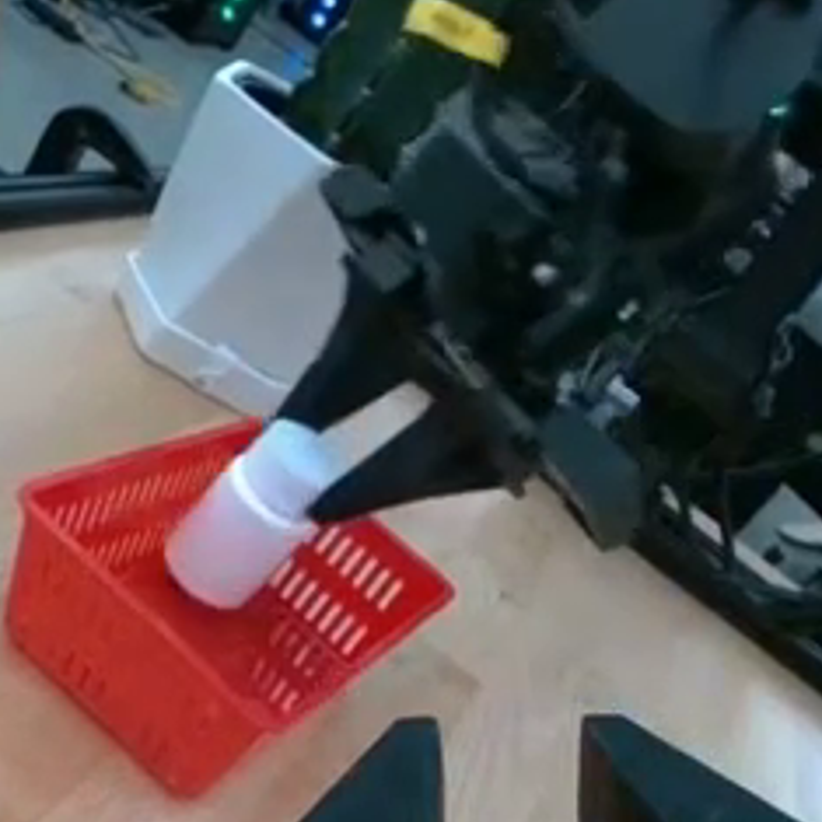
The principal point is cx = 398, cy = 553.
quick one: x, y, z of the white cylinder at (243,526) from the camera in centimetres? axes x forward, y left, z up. 42.2, 5.7, 1.0
